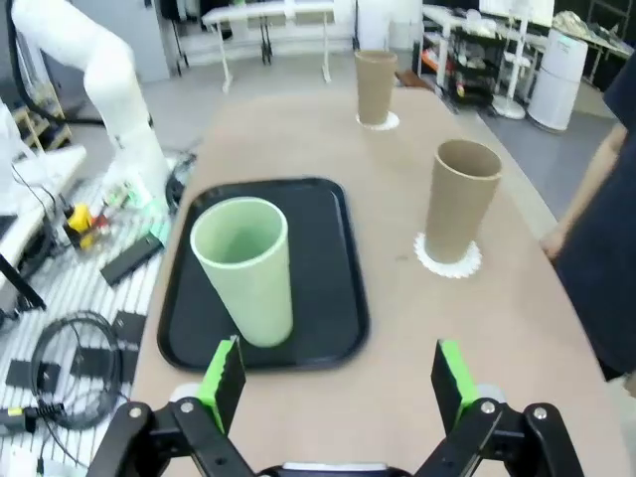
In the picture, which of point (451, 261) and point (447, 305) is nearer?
point (447, 305)

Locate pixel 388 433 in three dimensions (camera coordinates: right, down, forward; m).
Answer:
(0.073, 0.195, 0.330)

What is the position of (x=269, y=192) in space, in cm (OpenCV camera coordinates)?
(-8.3, -9.3, 60.1)

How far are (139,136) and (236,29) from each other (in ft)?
10.882

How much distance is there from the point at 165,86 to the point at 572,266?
12.520 ft

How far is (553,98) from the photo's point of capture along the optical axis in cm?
231.1

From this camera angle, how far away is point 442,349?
12.0 centimetres

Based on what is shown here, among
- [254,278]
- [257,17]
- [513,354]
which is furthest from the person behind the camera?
[257,17]

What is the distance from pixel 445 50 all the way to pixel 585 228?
101.20 inches

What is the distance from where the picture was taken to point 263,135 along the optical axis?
74.7cm

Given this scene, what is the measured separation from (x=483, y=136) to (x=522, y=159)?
1.156ft

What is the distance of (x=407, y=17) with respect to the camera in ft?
11.076

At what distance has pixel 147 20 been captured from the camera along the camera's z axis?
2856 mm

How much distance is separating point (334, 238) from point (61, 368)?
0.570m

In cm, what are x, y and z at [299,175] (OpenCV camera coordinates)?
(-3.4, -12.9, 63.7)

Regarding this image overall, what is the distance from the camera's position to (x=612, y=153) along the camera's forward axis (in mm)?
522

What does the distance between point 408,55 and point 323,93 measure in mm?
3484

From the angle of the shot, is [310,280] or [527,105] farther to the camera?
[527,105]

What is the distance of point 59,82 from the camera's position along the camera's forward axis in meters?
3.200

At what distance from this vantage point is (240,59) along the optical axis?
3.557 meters

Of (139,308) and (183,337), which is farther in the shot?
(139,308)

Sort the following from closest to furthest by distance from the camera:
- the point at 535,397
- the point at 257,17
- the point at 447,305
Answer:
the point at 535,397, the point at 447,305, the point at 257,17

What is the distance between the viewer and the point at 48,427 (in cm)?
43.2
